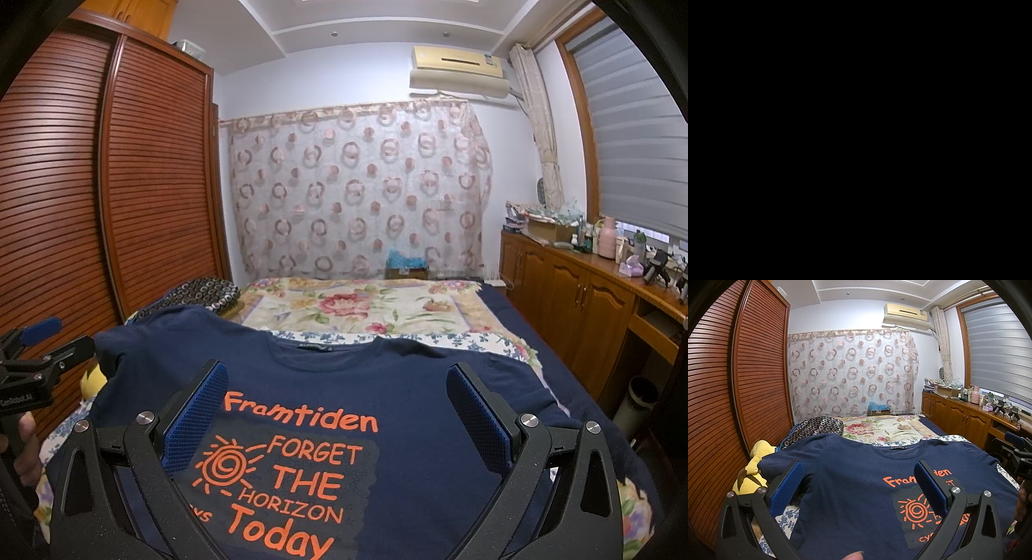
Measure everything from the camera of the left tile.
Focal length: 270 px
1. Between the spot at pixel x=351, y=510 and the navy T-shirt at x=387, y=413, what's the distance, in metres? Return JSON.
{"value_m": 0.131}
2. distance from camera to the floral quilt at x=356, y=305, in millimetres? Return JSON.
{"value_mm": 1283}
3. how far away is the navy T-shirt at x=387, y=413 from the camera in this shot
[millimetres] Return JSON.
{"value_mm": 281}
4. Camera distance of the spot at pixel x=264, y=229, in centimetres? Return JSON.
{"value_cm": 226.8}
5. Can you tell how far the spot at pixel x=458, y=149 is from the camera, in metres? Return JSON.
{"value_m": 1.792}
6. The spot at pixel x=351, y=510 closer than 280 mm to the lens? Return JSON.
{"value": true}
